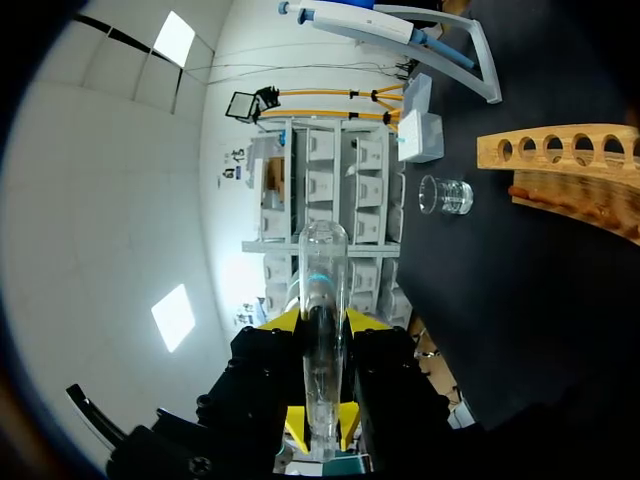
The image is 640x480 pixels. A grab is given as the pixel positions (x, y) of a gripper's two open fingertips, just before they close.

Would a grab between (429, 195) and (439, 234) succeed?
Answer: No

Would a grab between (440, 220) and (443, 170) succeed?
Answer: Yes

